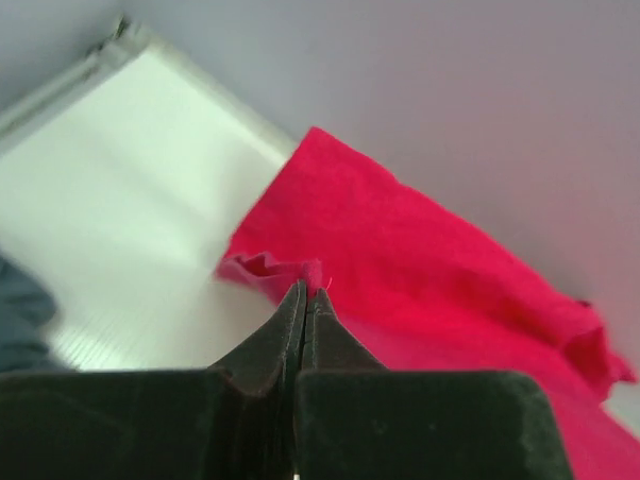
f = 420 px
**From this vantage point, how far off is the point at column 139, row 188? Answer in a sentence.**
It's 16.4in away.

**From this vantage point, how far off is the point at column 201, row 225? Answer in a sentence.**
It's roughly 17.0in from the lens.

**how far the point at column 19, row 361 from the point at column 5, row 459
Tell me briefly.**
approx 11.5in

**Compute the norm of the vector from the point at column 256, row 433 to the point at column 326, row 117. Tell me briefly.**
Looks like 17.4in.

